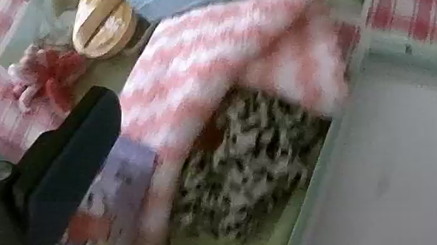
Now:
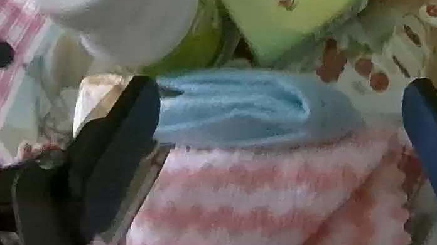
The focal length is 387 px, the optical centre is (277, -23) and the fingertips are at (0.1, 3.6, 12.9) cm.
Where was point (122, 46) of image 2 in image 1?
out of view
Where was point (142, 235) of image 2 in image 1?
[135, 83]
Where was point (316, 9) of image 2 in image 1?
out of view
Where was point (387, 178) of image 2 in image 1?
[321, 24]
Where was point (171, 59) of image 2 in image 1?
out of view
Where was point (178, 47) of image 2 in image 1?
out of view
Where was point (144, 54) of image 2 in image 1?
out of view
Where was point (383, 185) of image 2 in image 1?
[318, 27]
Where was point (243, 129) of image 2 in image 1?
out of view
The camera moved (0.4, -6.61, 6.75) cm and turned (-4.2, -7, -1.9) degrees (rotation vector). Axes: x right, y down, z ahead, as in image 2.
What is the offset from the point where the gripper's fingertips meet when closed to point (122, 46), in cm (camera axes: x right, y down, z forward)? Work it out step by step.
Match in image 1: out of view, so can't triangulate
Depth ≈ 13.4 cm
Right of the camera ≈ -5.8 cm
Down from the camera ≈ 2.5 cm
From the fingertips = (right, down, depth) − fingertips = (-5.8, 2.5, 13.4) − (0.1, 3.6, 12.9) = (-5.9, -1.1, 0.5) cm
If I closed now, would that point be between the fingertips? no
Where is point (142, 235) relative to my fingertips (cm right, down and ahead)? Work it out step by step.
Match in image 1: (135, 83)
Lens distortion: too large to triangulate
Depth ≈ 12.4 cm
Right of the camera ≈ -5.5 cm
Down from the camera ≈ 10.5 cm
From the fingertips = (right, down, depth) − fingertips = (-5.5, 10.5, 12.4) − (0.1, 3.6, 12.9) = (-5.6, 6.9, -0.5) cm
If I closed now, would that point be between the fingertips? no
